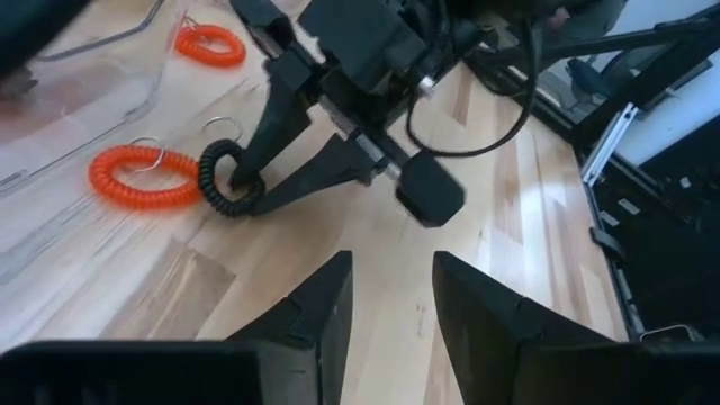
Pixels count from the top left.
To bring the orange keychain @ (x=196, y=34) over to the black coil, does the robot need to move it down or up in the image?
down
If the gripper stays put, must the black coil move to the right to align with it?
yes
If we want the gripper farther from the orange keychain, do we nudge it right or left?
right
